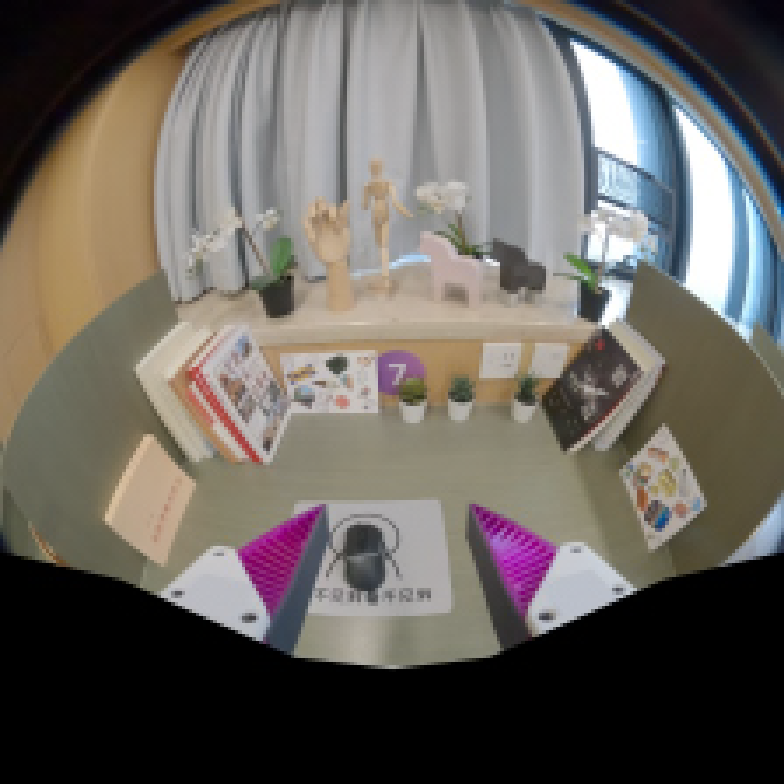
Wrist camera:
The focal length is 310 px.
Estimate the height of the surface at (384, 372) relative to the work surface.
About 3.7 inches.
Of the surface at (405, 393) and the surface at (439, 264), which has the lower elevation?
The surface at (405, 393).
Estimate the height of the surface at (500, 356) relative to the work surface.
About 5.2 inches.
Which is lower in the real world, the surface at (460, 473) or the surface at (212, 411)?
The surface at (460, 473).
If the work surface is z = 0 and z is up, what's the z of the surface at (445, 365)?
About 4.2 inches.
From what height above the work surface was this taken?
About 18.3 inches.
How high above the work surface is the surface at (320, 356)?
About 5.4 inches.
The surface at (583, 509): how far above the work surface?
About 0.0 inches.
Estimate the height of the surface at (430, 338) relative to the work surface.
About 6.8 inches.
